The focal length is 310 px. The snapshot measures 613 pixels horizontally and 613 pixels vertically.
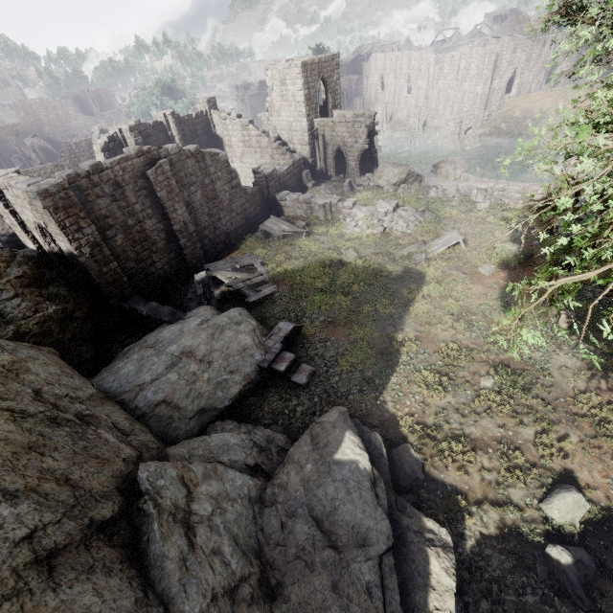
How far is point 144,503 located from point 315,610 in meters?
3.78

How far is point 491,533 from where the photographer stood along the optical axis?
7254 millimetres

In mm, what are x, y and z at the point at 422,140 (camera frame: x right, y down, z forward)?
(18225, -26025, 48000)

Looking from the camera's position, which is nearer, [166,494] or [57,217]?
[166,494]

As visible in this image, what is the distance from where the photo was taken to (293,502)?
23.5 feet

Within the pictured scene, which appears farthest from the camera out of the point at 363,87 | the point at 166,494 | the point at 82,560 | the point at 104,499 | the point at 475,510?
the point at 363,87

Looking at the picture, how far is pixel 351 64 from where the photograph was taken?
74062 millimetres

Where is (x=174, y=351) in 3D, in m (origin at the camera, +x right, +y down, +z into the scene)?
(-5.11, 1.77, 11.89)

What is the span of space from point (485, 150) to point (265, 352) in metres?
41.4

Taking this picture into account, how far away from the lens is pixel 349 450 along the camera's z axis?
790 centimetres

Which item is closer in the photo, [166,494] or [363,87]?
[166,494]

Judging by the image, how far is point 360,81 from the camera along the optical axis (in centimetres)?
6575

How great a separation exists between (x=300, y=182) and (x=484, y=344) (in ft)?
73.5

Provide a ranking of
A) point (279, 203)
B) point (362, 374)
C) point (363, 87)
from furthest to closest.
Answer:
point (363, 87), point (279, 203), point (362, 374)

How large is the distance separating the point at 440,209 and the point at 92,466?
73.5 feet

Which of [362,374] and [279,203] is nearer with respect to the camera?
[362,374]

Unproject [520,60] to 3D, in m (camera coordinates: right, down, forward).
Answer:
(28.22, -32.39, 40.41)

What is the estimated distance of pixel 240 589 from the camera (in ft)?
17.9

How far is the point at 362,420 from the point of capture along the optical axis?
10078 mm

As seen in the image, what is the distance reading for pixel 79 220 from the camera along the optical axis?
538 inches

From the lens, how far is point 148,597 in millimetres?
4828

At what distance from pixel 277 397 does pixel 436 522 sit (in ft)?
20.2

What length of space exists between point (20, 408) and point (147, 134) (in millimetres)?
24722
